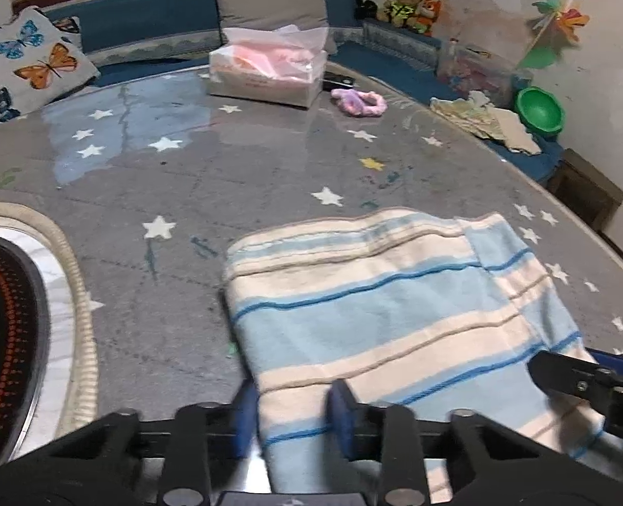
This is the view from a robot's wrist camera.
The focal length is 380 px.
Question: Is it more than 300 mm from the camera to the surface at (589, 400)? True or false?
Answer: false

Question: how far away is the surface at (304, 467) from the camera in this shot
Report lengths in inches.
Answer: 5.0 in

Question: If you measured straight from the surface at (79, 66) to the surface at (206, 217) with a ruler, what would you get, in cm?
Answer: 134.1 cm

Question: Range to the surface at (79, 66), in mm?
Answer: 1098 mm

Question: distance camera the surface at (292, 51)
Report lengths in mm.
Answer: 388 mm

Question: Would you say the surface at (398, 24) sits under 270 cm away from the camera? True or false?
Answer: true

